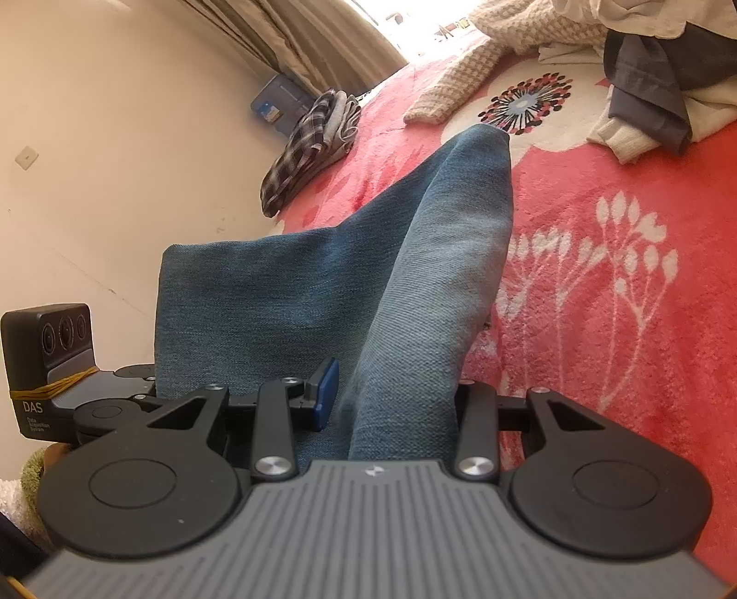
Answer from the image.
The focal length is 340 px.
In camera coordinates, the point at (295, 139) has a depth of 60 cm.
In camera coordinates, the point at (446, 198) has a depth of 13 cm.
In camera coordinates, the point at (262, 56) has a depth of 129 cm.
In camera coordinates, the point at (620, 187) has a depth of 16 cm.
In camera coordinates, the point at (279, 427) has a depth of 7 cm.
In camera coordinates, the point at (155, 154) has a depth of 104 cm.
